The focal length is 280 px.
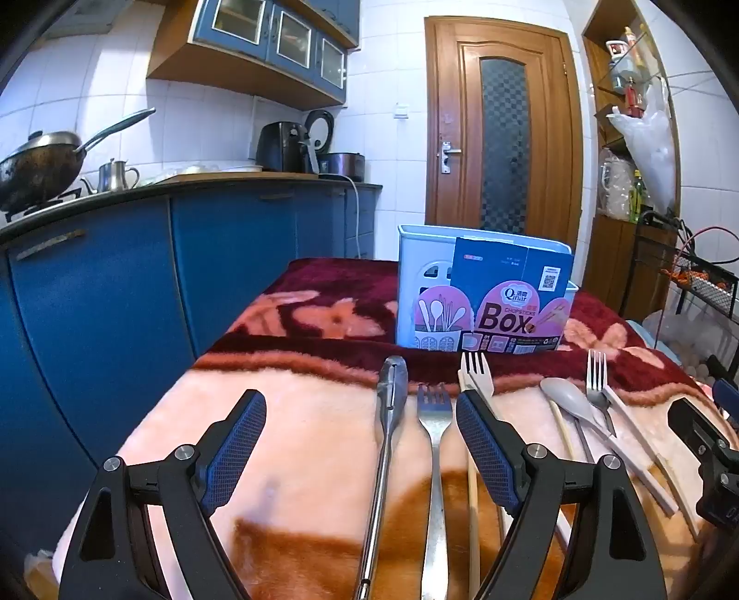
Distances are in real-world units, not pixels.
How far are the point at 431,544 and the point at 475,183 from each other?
152.2cm

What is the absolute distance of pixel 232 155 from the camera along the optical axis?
1090mm

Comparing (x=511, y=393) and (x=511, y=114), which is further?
(x=511, y=114)

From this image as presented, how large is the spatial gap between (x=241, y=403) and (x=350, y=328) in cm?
21.9

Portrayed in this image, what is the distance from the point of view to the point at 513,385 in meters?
0.204

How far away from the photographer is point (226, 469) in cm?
7.0

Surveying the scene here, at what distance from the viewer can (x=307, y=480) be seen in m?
0.134

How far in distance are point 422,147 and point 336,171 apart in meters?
0.488

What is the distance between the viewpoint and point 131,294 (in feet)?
1.410

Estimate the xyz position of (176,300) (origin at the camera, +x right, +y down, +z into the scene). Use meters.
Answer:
(-0.421, -0.035, 0.544)

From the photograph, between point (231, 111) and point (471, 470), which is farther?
point (231, 111)

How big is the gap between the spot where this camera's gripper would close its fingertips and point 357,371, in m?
0.096

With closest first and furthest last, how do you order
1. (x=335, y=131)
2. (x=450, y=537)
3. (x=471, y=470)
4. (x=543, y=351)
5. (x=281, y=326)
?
(x=450, y=537), (x=471, y=470), (x=543, y=351), (x=281, y=326), (x=335, y=131)

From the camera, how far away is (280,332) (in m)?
0.317

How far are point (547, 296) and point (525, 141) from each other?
1399 mm

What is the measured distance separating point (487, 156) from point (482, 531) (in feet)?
5.073

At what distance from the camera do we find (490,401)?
18.3 centimetres

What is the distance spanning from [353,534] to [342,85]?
183.9cm

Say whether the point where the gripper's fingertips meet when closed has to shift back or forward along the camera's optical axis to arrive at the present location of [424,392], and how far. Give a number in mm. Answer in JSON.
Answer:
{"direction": "forward", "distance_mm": 68}

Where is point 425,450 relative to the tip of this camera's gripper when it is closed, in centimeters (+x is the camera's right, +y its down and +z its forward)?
(3.7, 4.5, 2.3)

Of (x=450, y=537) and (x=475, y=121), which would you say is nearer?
(x=450, y=537)

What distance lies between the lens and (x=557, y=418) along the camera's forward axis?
6.38 inches

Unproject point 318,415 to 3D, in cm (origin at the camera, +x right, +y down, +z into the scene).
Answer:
(-3.0, 6.6, 18.0)

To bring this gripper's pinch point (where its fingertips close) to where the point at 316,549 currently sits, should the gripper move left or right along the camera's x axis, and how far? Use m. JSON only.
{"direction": "left", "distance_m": 0.021}

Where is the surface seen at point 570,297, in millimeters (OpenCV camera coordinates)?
(207, -19, 232)

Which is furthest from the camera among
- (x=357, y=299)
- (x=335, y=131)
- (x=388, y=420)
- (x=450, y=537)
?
(x=335, y=131)

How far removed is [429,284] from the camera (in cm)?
23.8
